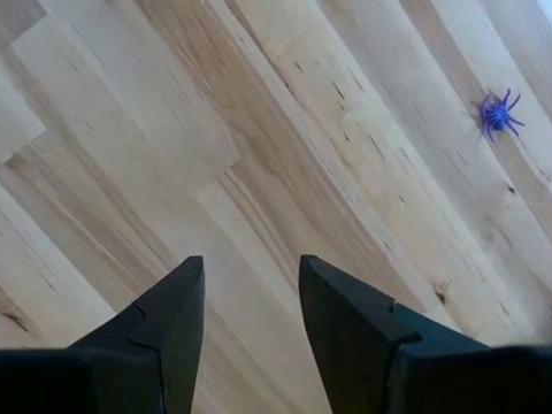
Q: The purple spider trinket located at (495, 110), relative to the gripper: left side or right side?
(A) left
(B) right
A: (B) right
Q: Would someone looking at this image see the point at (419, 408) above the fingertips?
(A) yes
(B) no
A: (B) no
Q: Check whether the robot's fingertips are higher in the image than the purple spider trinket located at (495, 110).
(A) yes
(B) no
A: (B) no
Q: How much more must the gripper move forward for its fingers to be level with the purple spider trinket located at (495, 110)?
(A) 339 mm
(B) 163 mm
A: (B) 163 mm
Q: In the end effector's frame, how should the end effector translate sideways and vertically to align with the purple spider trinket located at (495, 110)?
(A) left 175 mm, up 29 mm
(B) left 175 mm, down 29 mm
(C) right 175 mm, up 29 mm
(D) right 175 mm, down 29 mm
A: (C) right 175 mm, up 29 mm
